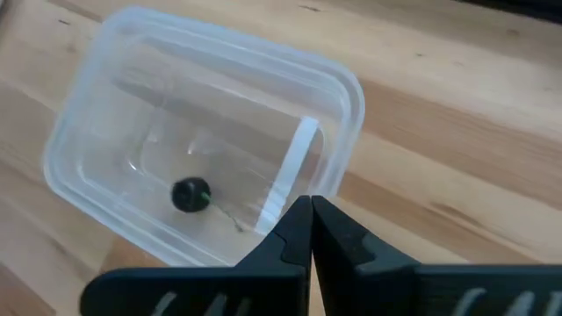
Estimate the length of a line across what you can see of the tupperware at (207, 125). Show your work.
Physical size ≈ 17.7 cm
Opposite edges: (156, 255), (244, 34)
Size in the image = √((244 − 156)² + (255 − 34)²) = 238 px
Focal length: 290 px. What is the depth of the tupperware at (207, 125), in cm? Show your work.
Distance = focal length × physical size / size in the image = 290 × 17.7 / 238 = 21.6 cm
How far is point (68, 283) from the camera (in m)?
0.224
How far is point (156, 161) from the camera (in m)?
0.220
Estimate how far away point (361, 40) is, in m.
0.191
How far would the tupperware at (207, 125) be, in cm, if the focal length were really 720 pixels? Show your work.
Distance = focal length × physical size / size in the image = 720 × 17.7 / 238 = 53.5 cm
